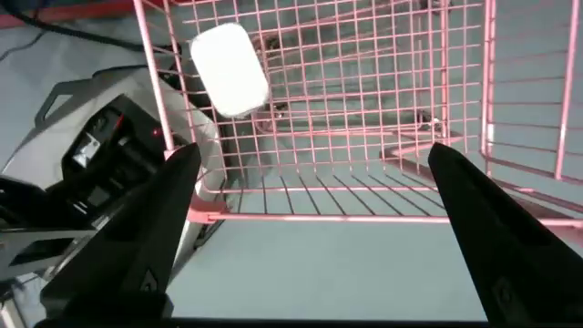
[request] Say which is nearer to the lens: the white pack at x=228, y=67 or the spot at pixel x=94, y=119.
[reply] the white pack at x=228, y=67
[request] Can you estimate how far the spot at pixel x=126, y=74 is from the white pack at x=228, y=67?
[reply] 608 millimetres
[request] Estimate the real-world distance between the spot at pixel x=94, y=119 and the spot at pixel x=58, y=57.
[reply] 289 millimetres
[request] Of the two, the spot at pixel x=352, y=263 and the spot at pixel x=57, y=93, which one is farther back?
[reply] the spot at pixel x=352, y=263
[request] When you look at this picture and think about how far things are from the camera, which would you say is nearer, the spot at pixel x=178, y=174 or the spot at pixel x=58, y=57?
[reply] the spot at pixel x=178, y=174
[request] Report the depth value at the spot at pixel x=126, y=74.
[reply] 778 millimetres
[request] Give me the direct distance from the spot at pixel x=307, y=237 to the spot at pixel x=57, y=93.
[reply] 873 millimetres
